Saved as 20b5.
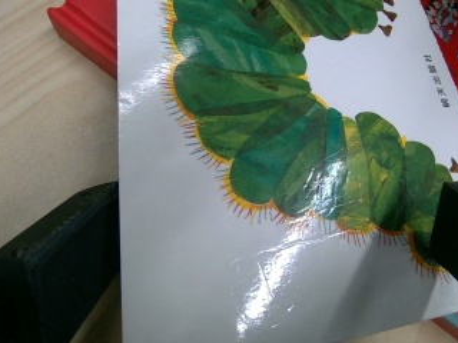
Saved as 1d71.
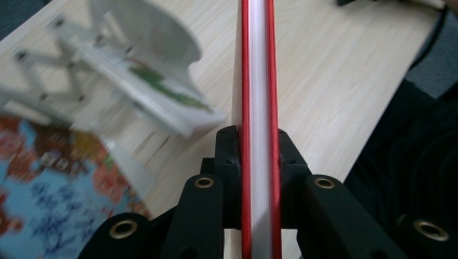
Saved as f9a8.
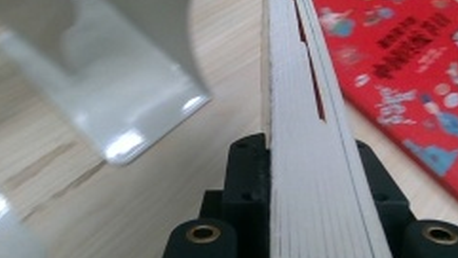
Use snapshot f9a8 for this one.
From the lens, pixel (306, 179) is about 7 centimeters away.
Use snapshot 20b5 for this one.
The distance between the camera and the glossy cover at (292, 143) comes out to 9 centimeters.
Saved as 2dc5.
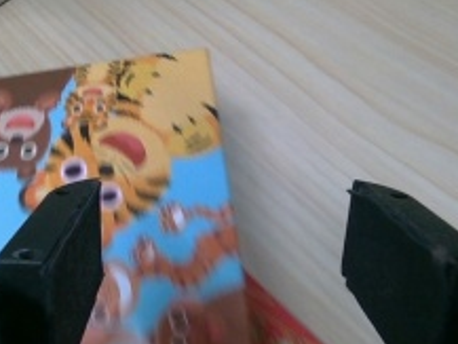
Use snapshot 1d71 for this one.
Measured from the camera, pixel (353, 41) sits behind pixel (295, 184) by 36 centimeters.
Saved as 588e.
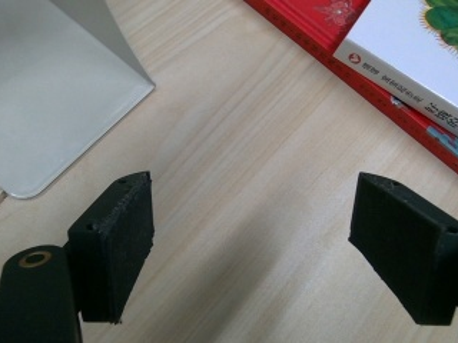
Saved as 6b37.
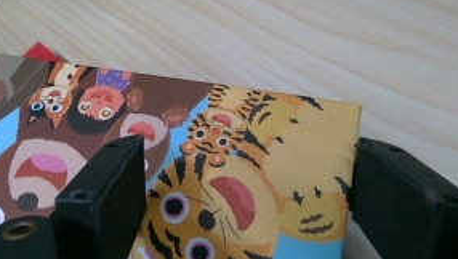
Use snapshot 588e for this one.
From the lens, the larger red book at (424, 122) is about 17 centimeters away.
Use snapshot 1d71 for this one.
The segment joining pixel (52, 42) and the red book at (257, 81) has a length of 47 centimeters.
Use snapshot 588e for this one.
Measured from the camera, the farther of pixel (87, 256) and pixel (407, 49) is pixel (407, 49).
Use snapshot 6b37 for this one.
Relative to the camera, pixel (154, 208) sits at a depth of 9 centimeters.
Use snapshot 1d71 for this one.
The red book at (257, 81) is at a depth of 9 centimeters.
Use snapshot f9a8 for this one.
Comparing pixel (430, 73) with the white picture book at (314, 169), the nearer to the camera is the white picture book at (314, 169).
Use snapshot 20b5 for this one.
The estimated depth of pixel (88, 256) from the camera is 7 centimeters.
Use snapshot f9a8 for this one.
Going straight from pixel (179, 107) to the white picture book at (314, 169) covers 22 centimeters.
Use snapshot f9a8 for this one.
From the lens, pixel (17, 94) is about 29 centimeters away.
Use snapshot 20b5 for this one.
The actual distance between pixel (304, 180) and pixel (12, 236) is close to 8 centimeters.
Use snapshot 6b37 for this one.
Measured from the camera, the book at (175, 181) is 9 centimeters away.
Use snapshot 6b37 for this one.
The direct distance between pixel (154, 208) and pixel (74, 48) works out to 13 centimeters.
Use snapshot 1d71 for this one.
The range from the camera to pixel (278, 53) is 42 centimeters.
